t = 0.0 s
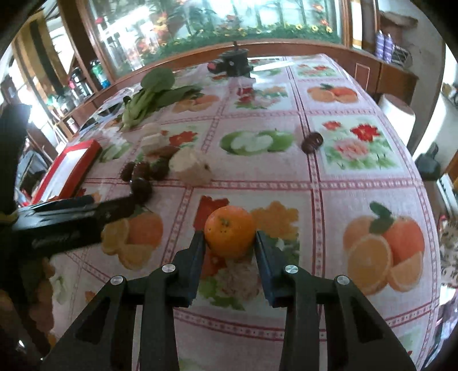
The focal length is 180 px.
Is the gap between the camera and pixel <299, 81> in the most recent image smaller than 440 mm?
Yes.
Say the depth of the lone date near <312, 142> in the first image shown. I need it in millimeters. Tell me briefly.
Around 157 mm.
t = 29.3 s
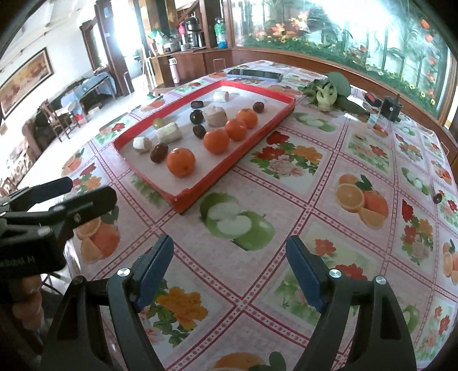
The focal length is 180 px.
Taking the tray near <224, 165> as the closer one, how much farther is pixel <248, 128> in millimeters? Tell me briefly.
69 mm, approximately.
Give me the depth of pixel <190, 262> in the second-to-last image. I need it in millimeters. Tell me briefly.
It's about 82 mm away.
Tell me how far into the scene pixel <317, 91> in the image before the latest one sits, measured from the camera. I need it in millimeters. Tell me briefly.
Somewhere near 231 mm.
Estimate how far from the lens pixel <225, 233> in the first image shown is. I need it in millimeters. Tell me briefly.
The camera is 105 mm from pixel <225, 233> in the first image shown.
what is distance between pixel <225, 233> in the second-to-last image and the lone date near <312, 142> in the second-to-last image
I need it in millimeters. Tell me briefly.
Around 125 mm, point to point.
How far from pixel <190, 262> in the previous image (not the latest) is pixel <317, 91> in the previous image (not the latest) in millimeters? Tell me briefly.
Best guess: 301 mm.
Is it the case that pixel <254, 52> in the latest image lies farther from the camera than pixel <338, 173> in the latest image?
Yes.
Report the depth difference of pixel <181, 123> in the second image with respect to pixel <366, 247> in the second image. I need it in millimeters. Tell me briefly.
Pixel <181, 123> in the second image is 159 mm farther back.
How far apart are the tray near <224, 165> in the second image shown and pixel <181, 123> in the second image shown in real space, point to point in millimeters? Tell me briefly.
About 161 mm.
